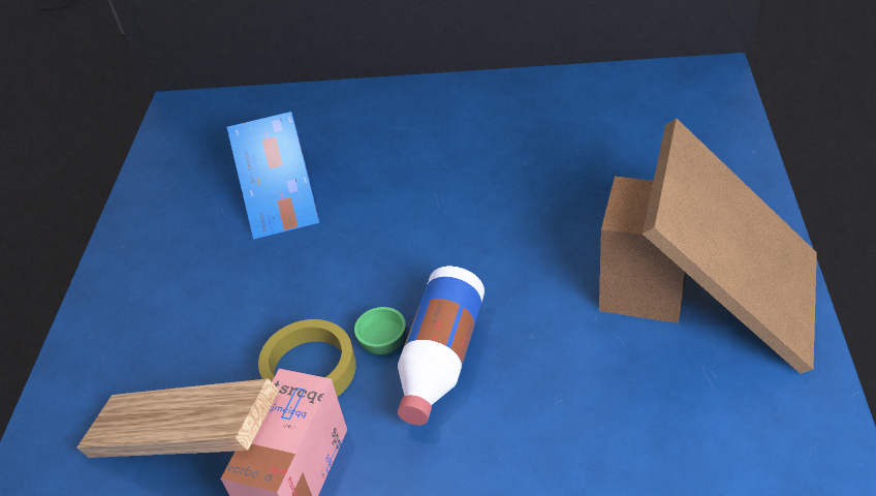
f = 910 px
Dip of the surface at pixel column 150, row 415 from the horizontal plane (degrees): 24°
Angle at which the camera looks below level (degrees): 45°
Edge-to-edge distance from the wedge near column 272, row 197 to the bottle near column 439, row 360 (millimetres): 201 mm
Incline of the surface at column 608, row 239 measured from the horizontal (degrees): 90°
